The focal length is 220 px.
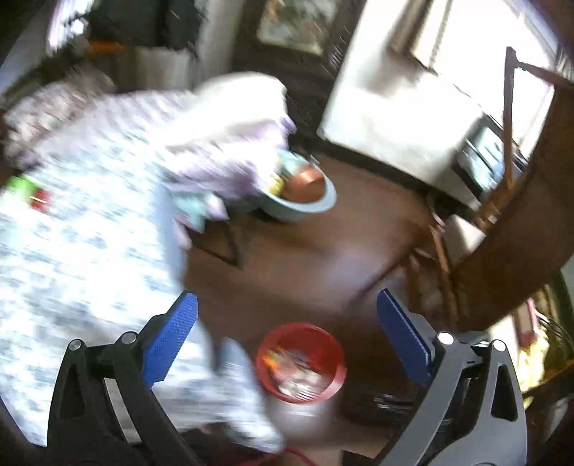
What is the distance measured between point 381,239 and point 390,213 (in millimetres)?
272

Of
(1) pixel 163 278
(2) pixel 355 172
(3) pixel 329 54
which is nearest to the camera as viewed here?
(1) pixel 163 278

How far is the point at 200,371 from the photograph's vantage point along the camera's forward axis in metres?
0.15

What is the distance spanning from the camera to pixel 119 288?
0.16 metres

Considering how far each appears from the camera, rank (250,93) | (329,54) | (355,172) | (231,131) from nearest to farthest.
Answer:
(231,131)
(250,93)
(329,54)
(355,172)

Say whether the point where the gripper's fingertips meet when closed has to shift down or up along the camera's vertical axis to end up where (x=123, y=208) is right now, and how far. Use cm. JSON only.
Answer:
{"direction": "up", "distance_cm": 6.2}

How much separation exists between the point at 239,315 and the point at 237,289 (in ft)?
0.31

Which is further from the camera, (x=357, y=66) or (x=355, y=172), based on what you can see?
(x=355, y=172)

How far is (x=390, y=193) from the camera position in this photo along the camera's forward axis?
1.40 metres

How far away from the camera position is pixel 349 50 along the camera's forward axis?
2.567ft

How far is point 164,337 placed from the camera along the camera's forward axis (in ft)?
0.24

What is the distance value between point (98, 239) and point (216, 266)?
58.1 cm

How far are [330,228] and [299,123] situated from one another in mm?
579

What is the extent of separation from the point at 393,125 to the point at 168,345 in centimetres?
154.1

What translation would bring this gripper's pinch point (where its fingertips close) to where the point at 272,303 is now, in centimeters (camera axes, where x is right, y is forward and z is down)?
(-5.1, 59.0, 21.5)

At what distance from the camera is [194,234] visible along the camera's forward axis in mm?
815

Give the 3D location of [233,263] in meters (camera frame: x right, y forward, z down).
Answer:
(-0.198, 0.781, 0.122)

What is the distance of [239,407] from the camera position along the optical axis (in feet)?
0.53

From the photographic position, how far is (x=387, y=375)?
0.62 m

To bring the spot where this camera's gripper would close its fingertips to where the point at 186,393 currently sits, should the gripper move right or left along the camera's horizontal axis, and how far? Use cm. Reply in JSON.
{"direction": "left", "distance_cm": 8.2}

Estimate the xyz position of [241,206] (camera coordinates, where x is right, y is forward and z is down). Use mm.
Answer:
(-123, 576, -62)

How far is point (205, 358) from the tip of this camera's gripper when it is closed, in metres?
0.11

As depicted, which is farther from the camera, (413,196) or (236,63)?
(413,196)

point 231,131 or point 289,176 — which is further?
point 289,176

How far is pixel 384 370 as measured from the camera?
24.72 inches

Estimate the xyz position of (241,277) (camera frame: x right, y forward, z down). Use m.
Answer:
(-0.162, 0.755, 0.167)

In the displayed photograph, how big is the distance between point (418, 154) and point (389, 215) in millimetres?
564
